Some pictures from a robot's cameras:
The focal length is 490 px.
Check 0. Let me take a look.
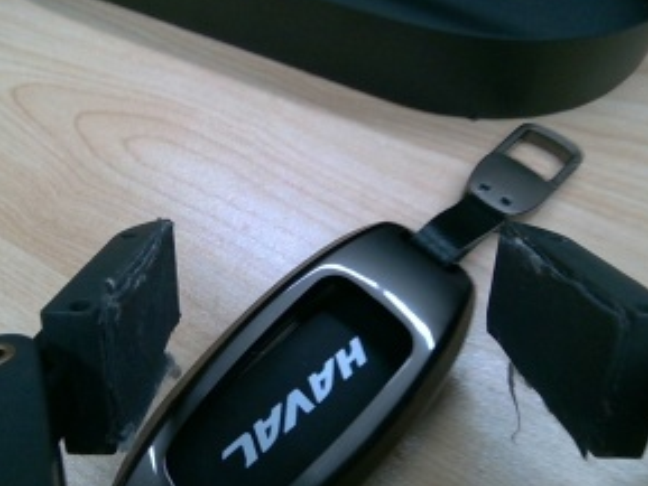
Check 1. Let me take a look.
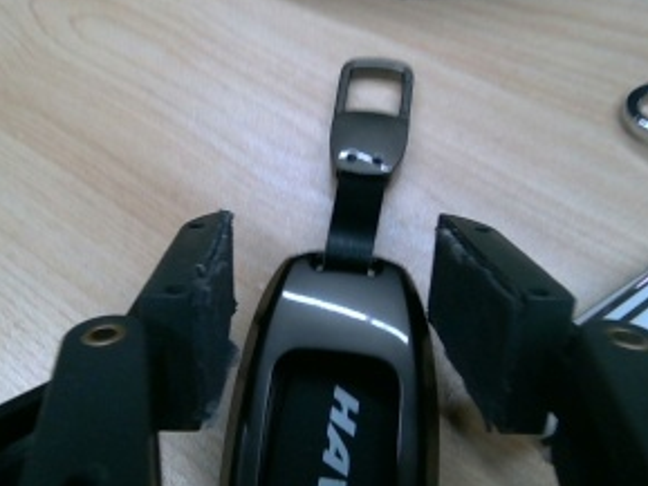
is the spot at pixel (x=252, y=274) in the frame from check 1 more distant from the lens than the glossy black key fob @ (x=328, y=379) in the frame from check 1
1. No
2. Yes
2
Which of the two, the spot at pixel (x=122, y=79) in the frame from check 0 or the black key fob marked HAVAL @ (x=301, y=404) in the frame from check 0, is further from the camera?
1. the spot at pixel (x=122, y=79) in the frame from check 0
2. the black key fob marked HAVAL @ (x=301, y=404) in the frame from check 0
1
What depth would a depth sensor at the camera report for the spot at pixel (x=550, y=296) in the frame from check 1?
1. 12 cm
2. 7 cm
2
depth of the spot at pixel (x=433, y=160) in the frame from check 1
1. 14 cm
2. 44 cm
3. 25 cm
1
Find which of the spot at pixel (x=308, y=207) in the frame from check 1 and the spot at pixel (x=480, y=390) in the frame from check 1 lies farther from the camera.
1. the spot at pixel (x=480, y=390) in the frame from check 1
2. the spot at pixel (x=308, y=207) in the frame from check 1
2
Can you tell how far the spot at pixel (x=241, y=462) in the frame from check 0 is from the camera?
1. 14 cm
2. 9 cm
2
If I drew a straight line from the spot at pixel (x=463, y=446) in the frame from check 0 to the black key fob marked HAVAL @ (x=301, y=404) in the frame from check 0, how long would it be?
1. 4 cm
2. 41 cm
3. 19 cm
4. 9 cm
1
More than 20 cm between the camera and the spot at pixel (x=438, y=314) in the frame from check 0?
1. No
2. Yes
1
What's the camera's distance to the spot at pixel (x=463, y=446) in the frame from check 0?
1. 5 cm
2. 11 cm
2
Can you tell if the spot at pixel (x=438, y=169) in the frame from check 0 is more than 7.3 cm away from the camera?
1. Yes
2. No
1
